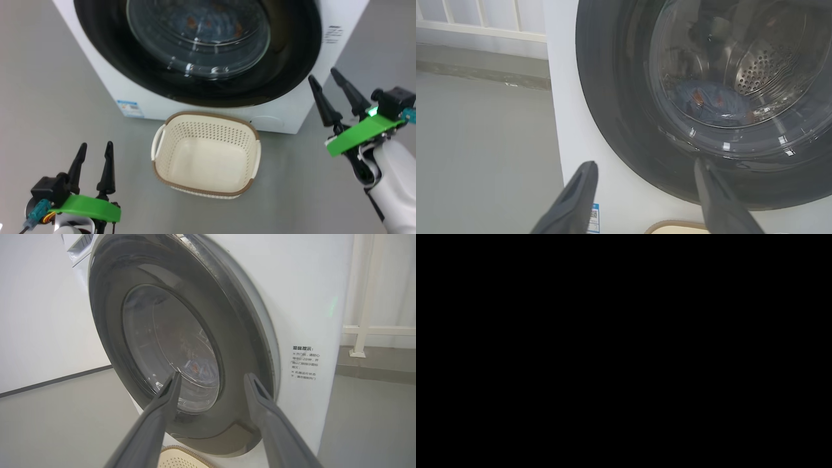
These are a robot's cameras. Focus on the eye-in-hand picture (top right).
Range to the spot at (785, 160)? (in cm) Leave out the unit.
35.0
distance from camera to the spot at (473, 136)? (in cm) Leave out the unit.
91.1
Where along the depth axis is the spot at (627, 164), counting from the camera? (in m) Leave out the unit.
0.402
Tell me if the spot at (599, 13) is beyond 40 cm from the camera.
No.
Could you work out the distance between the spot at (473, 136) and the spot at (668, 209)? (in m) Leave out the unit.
0.759
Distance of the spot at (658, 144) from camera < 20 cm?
No.
